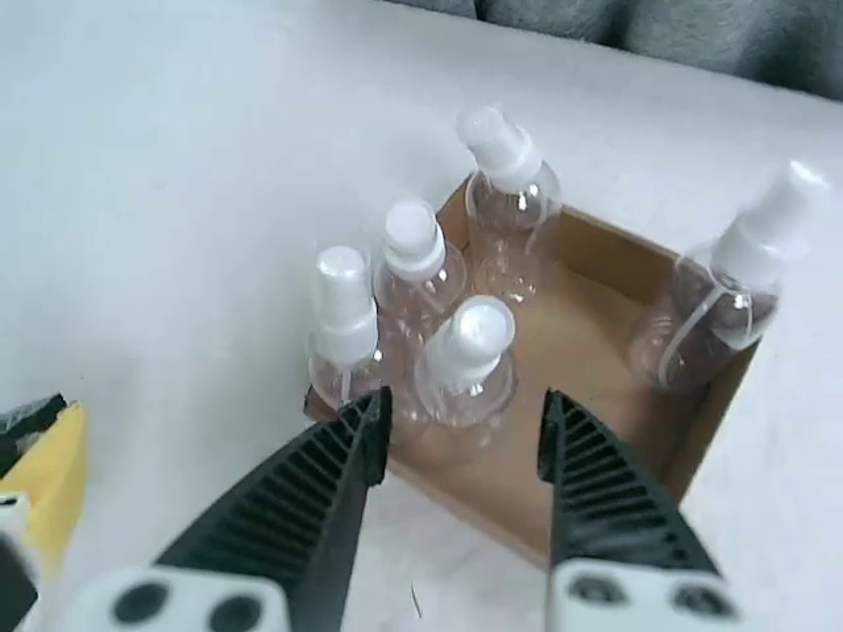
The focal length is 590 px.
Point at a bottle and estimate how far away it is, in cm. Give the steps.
Location: (718, 303)
Opposite edges: (691, 253), (777, 304)
Apparent size = sqrt((777 - 691)^2 + (304 - 253)^2) = 100 px
Physical size: about 3.6 cm
Depth = focal length * physical size / apparent size = 590 * 3.6 / 100 = 21.2 cm
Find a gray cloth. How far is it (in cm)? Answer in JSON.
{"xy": [780, 42], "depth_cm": 37.6}
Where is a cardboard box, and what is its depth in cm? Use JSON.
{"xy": [574, 329], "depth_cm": 31.6}
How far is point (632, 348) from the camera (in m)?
0.299
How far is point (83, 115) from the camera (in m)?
0.390
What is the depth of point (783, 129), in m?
0.353
